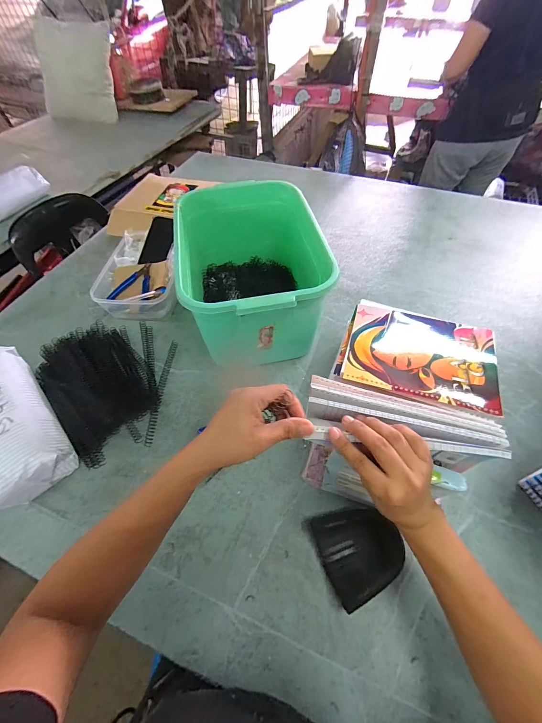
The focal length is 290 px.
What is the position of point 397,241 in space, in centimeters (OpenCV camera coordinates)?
(33.4, -31.6, 77.5)

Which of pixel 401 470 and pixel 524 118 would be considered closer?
pixel 401 470

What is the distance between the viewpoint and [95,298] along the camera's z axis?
0.593 metres

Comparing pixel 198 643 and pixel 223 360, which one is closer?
pixel 198 643

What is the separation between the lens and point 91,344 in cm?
55.2

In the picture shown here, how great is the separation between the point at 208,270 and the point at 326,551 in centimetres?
59.6

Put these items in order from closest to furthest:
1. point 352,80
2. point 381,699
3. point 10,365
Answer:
point 381,699
point 10,365
point 352,80

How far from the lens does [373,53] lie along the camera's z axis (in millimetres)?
1437

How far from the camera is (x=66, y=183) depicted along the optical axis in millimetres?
1523

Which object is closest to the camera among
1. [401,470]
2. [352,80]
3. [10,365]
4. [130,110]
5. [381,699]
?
[401,470]

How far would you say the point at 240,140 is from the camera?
2094 mm

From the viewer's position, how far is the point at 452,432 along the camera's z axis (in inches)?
11.58

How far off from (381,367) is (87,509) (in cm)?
47.7

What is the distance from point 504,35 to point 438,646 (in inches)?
74.76

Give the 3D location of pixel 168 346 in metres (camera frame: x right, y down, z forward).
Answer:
(-0.206, -0.029, 0.587)

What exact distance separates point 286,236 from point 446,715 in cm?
74.9

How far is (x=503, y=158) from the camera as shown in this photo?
1.390 m

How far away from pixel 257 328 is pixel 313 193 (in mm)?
701

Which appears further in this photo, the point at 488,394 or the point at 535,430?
the point at 535,430

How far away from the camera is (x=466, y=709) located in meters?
0.314

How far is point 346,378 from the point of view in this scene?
0.397 m

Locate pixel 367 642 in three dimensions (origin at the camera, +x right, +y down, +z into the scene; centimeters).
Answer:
(11.3, 33.0, 34.4)

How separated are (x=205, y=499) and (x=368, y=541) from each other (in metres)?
0.231
